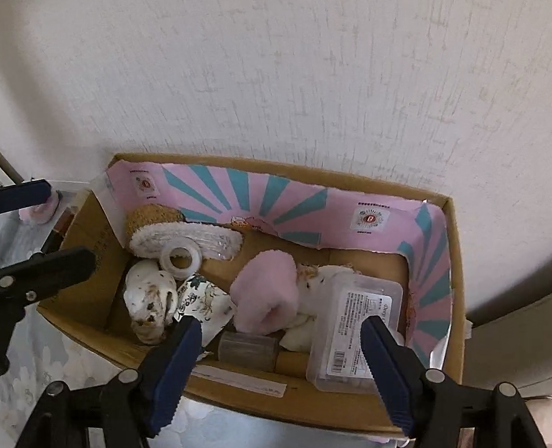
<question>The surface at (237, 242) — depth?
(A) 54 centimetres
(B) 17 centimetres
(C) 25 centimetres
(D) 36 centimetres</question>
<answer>(C)</answer>
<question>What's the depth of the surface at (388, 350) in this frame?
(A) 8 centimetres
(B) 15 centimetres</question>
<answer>(A)</answer>
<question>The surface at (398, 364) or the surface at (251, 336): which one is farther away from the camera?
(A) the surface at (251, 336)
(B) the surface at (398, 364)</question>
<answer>(A)</answer>
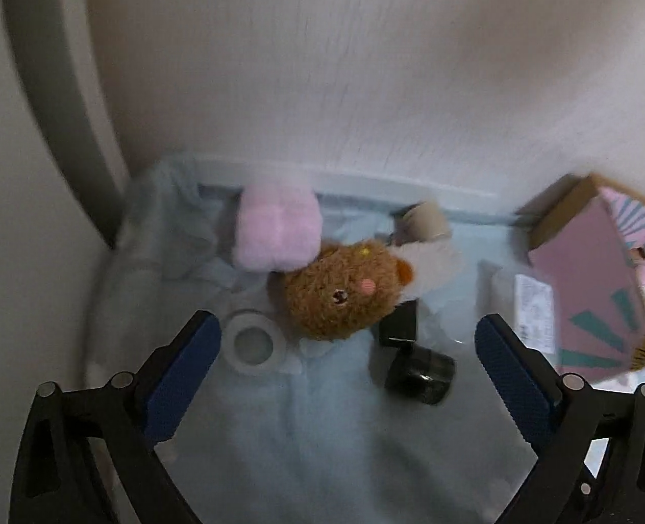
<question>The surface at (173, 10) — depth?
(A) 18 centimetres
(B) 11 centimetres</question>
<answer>(B)</answer>
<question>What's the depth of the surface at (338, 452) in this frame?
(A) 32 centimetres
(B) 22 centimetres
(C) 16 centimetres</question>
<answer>(C)</answer>
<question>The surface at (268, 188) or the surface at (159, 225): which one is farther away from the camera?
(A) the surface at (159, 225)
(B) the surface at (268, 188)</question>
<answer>(B)</answer>
